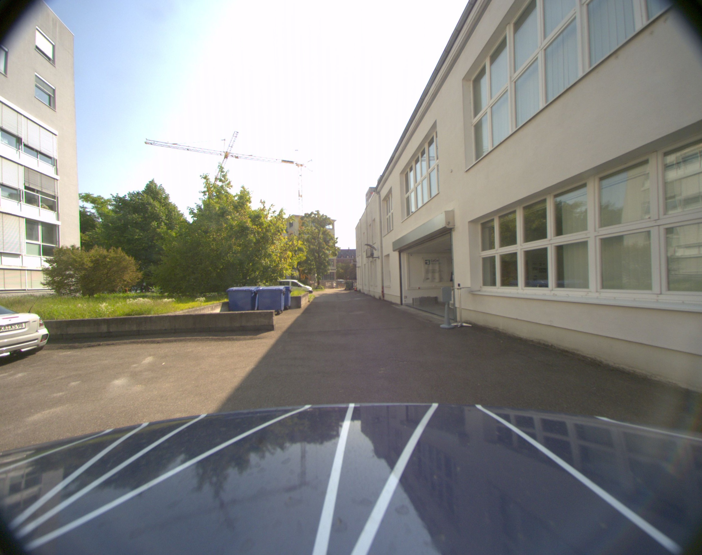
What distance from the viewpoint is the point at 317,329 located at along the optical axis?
8424 mm

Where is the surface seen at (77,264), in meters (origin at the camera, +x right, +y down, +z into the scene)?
(-14.87, -0.88, 13.33)

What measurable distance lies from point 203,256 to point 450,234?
1335 centimetres

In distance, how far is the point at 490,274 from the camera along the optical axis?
813 cm

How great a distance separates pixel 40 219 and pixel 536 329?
25.8 metres

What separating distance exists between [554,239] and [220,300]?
14.4m

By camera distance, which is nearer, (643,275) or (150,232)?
(643,275)

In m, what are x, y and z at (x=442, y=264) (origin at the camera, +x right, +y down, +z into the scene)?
(5.43, -0.97, 14.77)

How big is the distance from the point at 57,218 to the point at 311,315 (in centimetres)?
1929

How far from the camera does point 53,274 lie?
13.1 meters

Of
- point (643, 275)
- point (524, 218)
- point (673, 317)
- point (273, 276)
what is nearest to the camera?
point (673, 317)

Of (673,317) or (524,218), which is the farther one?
(524,218)

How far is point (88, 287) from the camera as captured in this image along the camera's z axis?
1358 cm

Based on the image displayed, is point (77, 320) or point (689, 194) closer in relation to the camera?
point (689, 194)

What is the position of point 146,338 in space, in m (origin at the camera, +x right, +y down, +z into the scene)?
(-5.65, 1.59, 6.76)

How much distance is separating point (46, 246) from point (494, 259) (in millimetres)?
25230

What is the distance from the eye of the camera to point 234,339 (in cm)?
682

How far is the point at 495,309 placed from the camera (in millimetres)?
6205

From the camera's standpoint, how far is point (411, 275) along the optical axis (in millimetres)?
14549

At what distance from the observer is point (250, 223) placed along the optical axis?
600 inches

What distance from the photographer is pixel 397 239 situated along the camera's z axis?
14690 millimetres

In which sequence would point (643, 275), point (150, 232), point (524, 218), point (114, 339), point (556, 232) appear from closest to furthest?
point (643, 275), point (556, 232), point (524, 218), point (114, 339), point (150, 232)

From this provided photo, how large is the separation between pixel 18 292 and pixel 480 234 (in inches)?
950
